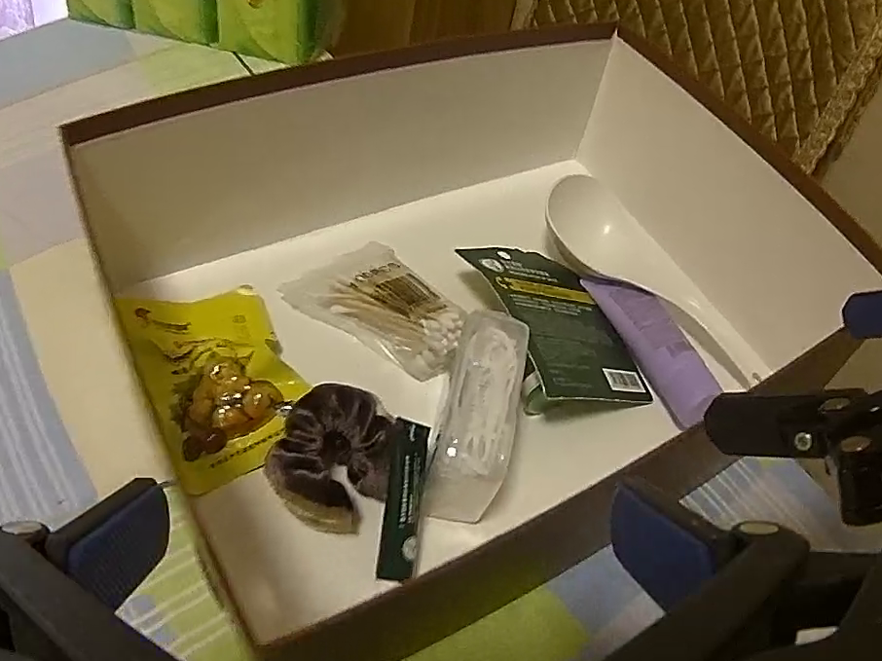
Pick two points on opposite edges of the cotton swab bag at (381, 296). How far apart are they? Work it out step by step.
Real span ≈ 4.8 cm
Opposite edges: (356, 339), (402, 261)
Span in the image = √((402 - 356)² + (339 - 261)²) = 91 px
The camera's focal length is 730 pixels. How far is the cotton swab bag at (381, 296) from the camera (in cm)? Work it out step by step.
Depth = focal length × real span / span in the image = 730 × 4.8 / 91 = 38.5 cm
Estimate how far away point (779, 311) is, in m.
0.385
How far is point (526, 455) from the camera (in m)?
0.351
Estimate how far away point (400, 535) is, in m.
0.299
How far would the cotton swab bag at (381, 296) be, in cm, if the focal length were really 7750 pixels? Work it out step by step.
Depth = focal length × real span / span in the image = 7750 × 4.8 / 91 = 408.8 cm
